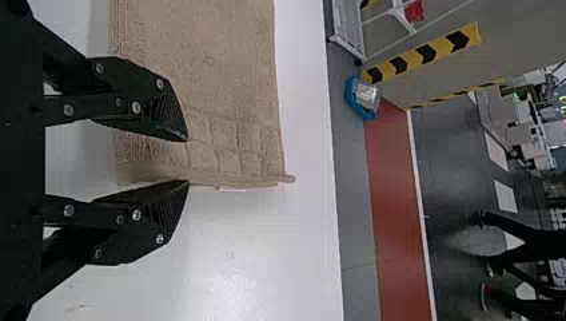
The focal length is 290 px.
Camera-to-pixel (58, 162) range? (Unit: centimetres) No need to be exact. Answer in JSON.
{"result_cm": 18}
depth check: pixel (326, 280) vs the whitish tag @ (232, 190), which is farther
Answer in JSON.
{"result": "pixel (326, 280)"}
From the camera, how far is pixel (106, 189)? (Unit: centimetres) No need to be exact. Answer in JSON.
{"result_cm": 20}
